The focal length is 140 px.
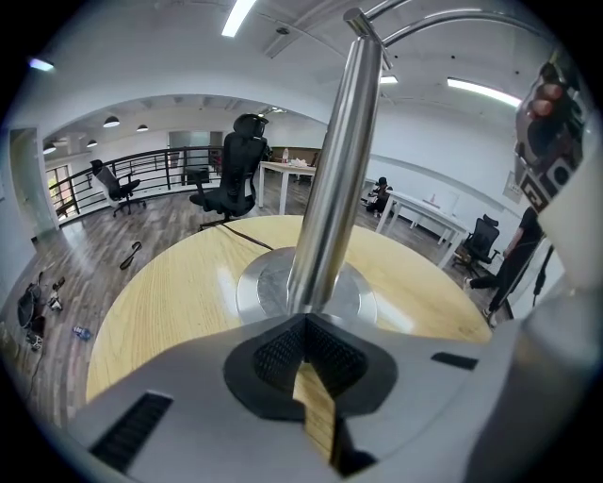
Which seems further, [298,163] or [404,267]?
[298,163]

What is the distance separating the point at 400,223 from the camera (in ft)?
10.00

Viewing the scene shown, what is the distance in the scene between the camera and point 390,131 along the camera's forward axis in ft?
9.66

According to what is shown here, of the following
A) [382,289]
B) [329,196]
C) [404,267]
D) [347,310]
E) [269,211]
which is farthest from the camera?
[269,211]

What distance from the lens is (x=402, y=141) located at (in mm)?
2803

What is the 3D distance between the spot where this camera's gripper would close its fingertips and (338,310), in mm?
32

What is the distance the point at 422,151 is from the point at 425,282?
166.25 inches

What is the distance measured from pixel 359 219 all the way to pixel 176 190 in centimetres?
413.1

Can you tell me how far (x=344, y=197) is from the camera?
0.09 metres

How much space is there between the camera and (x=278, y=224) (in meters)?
0.33

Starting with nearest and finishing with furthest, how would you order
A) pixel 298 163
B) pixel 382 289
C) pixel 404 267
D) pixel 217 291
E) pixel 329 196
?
pixel 329 196 < pixel 217 291 < pixel 382 289 < pixel 404 267 < pixel 298 163

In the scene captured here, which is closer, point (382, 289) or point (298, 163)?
point (382, 289)

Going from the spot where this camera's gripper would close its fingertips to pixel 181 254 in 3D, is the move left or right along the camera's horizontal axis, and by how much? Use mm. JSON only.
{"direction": "left", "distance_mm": 210}

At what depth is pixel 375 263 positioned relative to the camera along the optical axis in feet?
0.84

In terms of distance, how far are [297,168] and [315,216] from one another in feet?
5.79

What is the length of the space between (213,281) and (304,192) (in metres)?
3.94

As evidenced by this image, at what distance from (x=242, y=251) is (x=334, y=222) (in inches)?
7.15

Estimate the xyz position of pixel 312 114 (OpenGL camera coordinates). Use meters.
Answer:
(0.223, 3.622, -3.211)

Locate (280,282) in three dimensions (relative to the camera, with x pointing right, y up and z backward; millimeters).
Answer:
(-25, -41, -143)

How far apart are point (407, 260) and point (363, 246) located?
0.11m

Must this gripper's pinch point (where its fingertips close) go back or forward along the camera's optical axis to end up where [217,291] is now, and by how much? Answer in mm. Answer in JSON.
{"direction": "forward", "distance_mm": 44}

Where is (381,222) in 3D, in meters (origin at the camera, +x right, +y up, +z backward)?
(0.851, 0.230, -1.462)

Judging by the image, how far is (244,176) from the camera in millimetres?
1100

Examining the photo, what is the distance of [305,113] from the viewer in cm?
311.2

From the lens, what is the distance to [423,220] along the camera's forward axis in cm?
288.8

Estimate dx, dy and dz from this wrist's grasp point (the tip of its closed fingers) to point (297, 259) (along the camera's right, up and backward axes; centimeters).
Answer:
(-1.4, 3.9, -1.1)

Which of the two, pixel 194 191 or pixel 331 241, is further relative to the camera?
pixel 194 191
